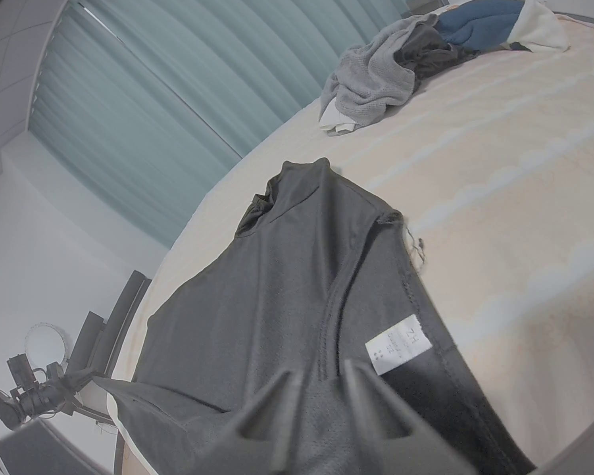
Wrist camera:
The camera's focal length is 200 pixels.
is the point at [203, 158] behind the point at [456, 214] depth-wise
yep
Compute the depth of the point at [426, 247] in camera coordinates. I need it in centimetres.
11.2 cm
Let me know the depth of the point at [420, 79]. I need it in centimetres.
27.4 cm
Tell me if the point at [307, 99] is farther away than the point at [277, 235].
yep
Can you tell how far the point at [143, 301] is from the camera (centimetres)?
82.9 cm
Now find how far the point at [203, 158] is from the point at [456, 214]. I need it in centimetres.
185.0 cm
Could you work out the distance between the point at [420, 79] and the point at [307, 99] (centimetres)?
120.2 cm
